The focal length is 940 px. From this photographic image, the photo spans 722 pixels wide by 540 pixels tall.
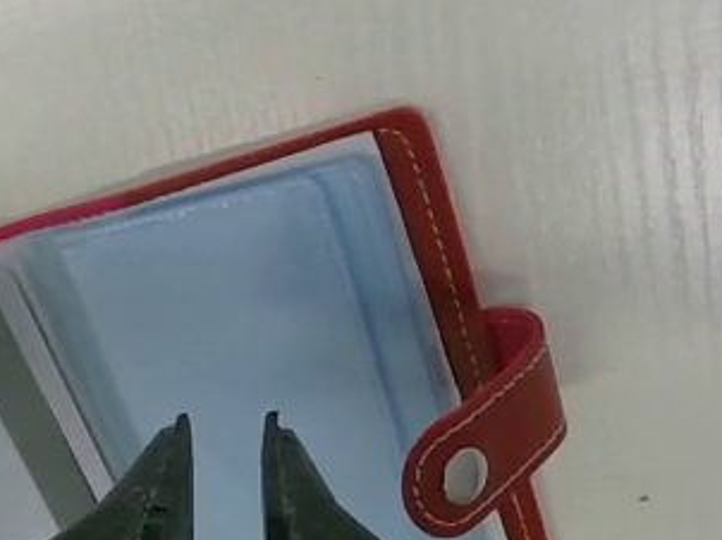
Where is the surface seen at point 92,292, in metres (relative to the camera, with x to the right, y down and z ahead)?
(-0.055, 0.005, 0.187)

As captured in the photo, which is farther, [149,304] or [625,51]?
[149,304]

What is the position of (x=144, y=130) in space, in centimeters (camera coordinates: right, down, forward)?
(-4.1, -2.6, 17.6)

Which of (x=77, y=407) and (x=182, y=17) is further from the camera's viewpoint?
(x=77, y=407)

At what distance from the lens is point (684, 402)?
183 mm

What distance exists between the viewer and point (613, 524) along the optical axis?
19.6cm

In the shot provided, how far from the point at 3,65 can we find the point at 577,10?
104 millimetres

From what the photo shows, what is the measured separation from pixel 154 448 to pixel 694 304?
101 millimetres

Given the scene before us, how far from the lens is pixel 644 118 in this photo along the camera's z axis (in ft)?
0.537

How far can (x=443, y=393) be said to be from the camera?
0.187 metres

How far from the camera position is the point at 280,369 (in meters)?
0.189

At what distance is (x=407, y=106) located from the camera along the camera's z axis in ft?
0.552

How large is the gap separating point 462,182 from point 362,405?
0.049 meters

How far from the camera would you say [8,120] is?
0.179 m

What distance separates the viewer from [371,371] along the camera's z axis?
0.186 metres

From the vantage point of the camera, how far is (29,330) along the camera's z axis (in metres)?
0.191

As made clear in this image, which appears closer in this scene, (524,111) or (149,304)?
(524,111)

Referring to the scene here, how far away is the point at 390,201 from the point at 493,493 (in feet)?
0.179

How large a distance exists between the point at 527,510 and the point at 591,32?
9.6cm

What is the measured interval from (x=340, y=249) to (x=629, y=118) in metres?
0.055

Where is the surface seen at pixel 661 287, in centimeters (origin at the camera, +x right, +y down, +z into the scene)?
(5.3, 0.3, 17.5)
